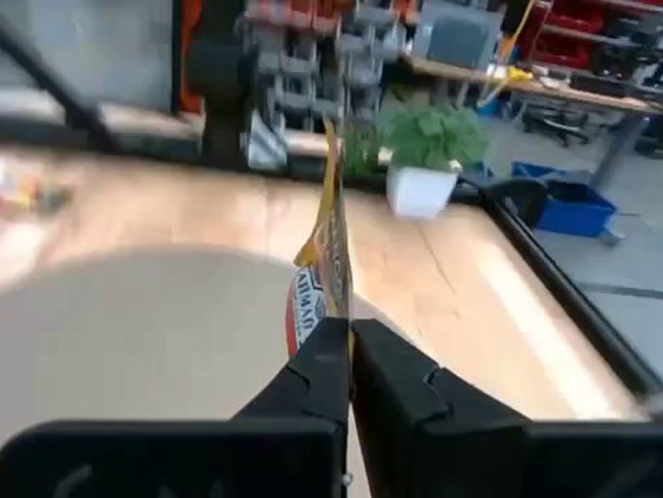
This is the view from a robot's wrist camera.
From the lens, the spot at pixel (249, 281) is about 39.6 cm away.
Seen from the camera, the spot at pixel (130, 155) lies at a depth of 54.0 cm.
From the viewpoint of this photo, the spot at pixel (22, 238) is 37.6 cm away.
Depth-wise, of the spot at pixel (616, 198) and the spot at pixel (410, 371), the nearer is the spot at pixel (410, 371).
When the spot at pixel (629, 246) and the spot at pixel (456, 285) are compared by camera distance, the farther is the spot at pixel (629, 246).
